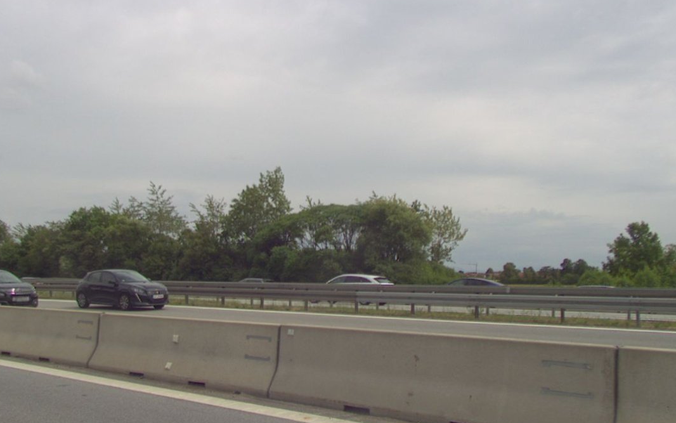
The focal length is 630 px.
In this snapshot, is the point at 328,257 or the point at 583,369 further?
the point at 328,257

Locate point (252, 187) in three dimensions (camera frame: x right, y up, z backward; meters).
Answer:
(-8.75, 2.41, -64.63)

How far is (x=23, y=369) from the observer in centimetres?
881

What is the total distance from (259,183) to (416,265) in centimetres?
1955

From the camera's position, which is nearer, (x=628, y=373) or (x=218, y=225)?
(x=628, y=373)

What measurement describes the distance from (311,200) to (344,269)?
13.6m

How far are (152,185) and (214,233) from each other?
10290 mm

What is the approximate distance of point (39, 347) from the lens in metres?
9.71

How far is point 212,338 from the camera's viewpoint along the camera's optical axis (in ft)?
25.7

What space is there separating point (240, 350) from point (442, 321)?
11.1m

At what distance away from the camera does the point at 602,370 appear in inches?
212

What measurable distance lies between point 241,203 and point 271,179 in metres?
3.83

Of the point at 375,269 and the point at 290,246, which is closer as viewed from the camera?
the point at 375,269

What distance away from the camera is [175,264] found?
65.0 m

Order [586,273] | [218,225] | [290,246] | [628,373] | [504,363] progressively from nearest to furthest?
[628,373] < [504,363] < [290,246] < [218,225] < [586,273]

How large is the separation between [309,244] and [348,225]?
24.8ft

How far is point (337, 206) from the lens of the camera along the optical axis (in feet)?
192

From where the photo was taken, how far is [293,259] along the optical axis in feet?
174

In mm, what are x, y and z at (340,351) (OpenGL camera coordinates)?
(26, -1454, -6753)

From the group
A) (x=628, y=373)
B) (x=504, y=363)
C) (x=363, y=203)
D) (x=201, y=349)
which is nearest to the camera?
(x=628, y=373)

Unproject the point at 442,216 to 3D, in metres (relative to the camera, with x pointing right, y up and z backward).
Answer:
(9.05, -0.48, -57.38)

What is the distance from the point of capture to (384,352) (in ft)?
21.2

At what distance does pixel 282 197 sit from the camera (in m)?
62.5
